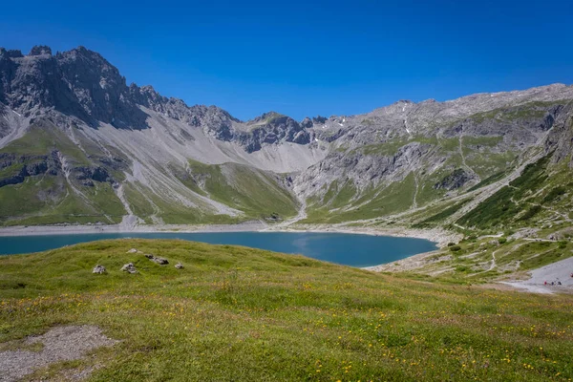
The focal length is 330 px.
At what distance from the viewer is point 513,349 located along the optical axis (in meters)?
17.1

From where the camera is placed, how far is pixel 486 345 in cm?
1738

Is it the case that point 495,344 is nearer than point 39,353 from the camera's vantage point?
No

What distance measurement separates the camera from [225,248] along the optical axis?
55062mm

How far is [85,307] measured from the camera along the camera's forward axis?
67.3 feet

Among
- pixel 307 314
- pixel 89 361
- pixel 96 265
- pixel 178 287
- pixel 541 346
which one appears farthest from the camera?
pixel 96 265

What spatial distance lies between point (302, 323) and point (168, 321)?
7681mm

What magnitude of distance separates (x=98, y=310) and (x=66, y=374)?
7.80 m

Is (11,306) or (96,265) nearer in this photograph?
(11,306)

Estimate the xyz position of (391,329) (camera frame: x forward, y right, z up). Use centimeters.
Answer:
(1838, 580, -771)

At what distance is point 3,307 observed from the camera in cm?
1898

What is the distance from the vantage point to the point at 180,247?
5084cm

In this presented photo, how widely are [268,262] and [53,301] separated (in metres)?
30.6

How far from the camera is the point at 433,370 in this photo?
14141 mm

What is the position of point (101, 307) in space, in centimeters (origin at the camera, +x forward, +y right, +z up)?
(2052, -1145, -725)

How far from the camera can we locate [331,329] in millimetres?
18438

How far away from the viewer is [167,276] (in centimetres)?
3506

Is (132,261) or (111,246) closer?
(132,261)

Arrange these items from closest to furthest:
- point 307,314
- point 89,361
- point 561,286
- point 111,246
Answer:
point 89,361
point 307,314
point 111,246
point 561,286

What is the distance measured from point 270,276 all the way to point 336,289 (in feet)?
26.9

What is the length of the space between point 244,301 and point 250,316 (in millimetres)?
3661

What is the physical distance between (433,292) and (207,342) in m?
26.7

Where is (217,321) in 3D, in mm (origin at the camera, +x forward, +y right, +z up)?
(18609, -3892, -7328)
